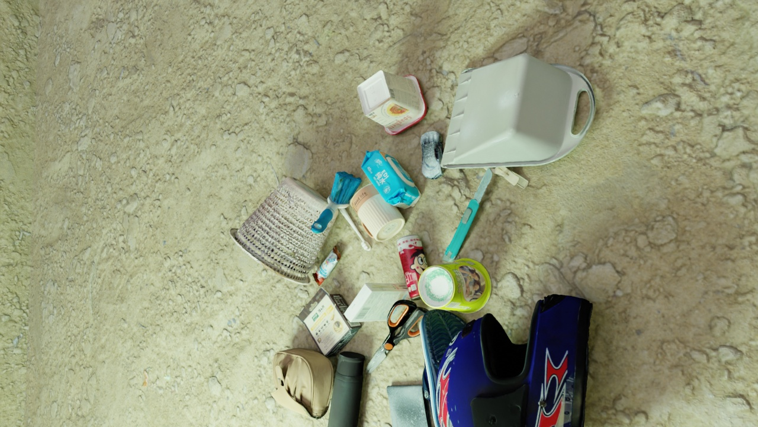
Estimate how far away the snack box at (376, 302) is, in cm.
113.4
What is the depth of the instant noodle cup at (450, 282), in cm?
105.6
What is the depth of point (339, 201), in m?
1.134
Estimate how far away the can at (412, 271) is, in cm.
115.2
